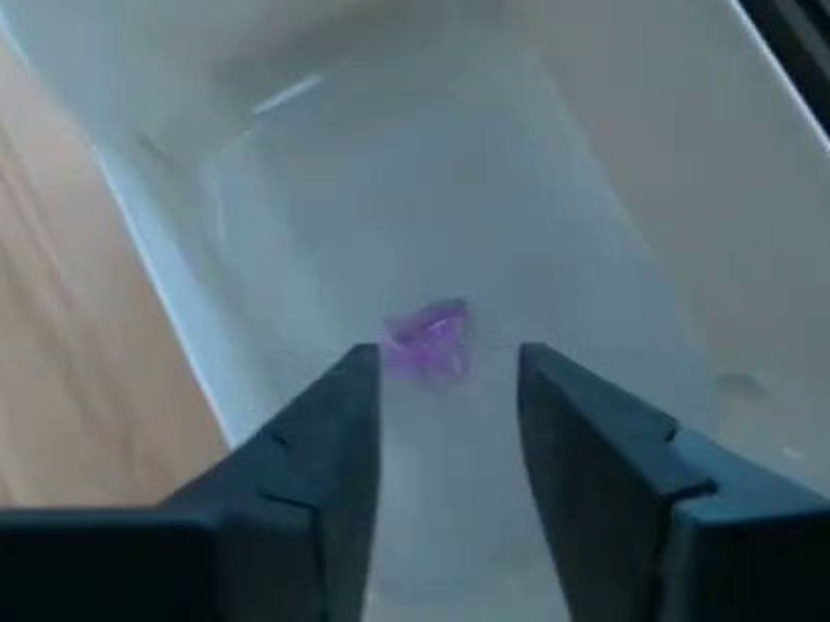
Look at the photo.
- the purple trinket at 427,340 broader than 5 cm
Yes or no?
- No
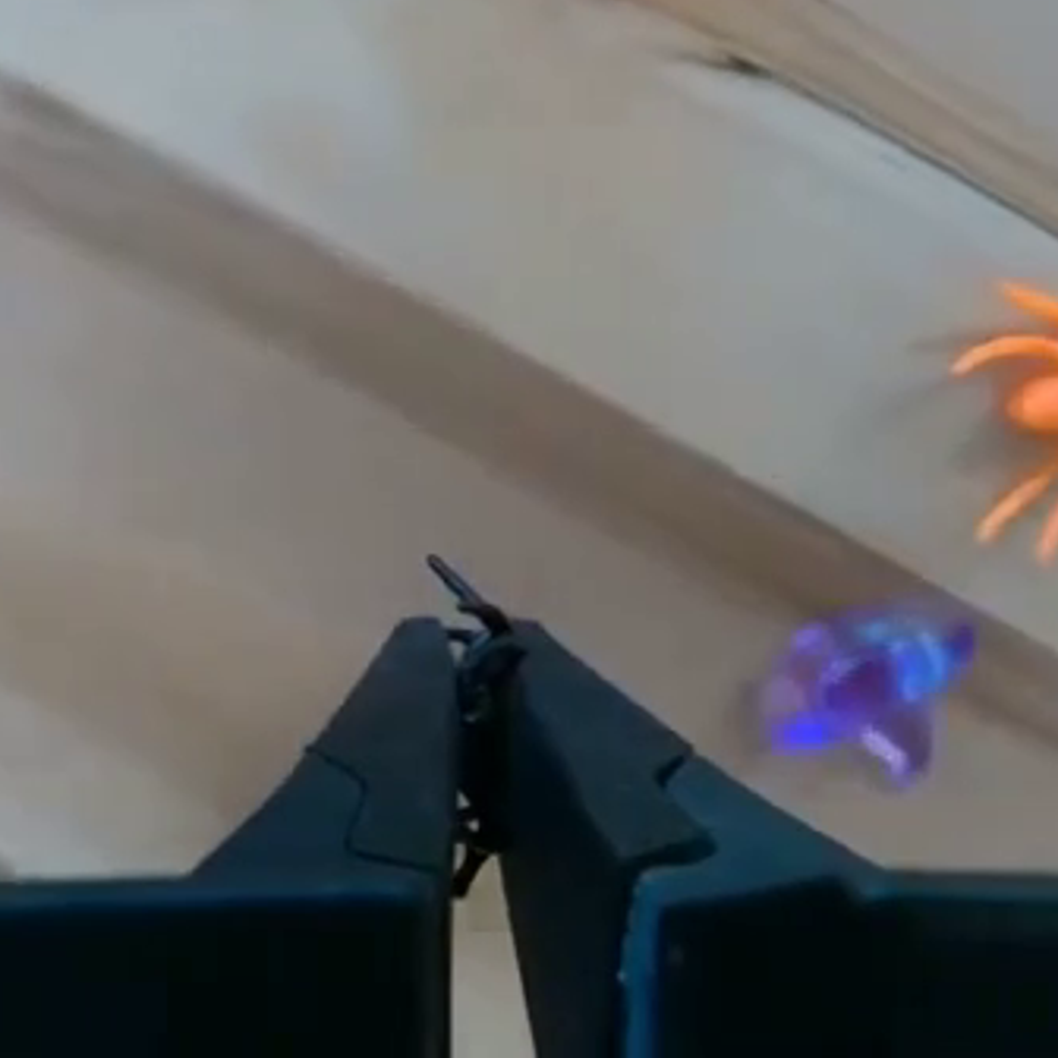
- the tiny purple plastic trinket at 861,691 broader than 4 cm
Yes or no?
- No
